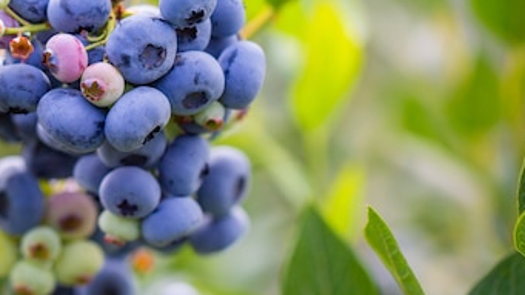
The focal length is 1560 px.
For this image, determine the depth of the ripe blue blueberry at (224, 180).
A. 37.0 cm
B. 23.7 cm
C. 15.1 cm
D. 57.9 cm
A
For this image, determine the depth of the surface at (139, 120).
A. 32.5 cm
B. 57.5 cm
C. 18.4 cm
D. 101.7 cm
A
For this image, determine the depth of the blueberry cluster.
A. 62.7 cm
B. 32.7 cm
B
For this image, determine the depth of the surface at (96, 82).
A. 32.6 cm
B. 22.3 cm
A
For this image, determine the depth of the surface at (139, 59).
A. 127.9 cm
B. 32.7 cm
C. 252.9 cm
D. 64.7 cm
B
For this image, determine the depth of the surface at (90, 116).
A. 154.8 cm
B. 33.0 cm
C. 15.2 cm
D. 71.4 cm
B
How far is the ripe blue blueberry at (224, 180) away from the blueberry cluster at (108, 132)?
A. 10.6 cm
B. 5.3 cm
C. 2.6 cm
B
